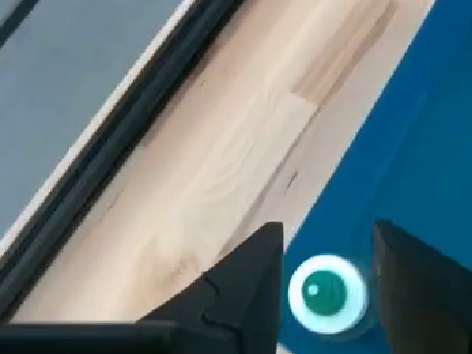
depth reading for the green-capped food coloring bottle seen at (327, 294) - 15 centimeters.
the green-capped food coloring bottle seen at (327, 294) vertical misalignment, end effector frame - 4 centimeters down.
